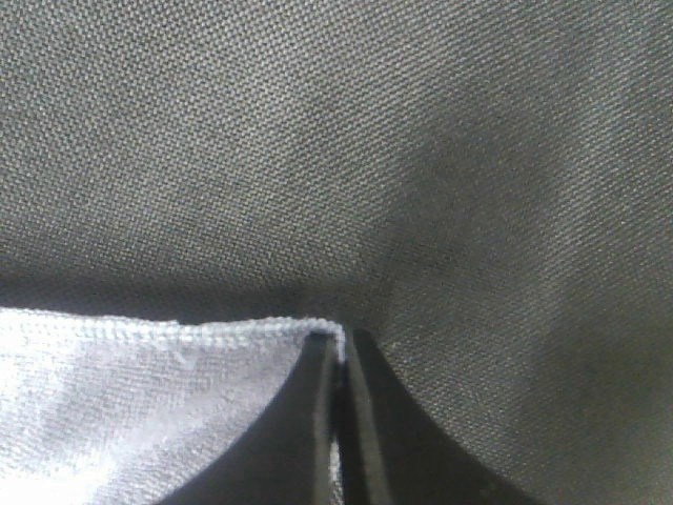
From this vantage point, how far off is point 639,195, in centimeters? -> 17.5 cm
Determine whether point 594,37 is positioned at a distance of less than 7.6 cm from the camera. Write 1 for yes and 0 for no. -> 0
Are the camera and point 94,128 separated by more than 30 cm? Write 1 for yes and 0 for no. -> 0
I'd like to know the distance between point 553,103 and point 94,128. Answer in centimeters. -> 14.0 cm
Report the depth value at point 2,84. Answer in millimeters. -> 148 mm
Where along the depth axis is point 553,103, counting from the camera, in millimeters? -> 168 mm
